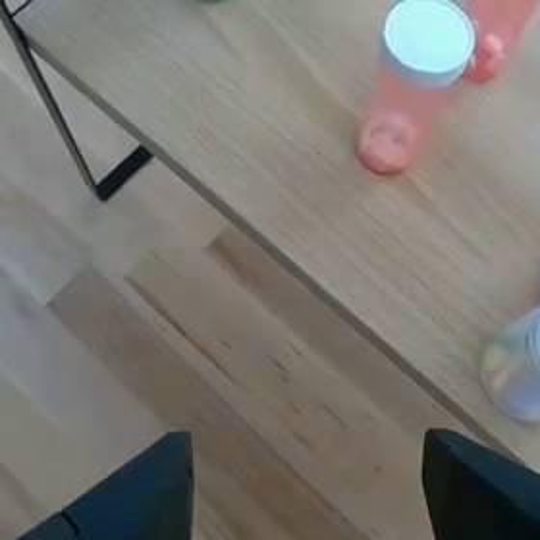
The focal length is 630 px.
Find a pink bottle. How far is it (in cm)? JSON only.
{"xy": [429, 29], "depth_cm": 17.6}
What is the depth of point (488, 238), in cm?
22.9
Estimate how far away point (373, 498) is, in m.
0.351
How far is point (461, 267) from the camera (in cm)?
22.6
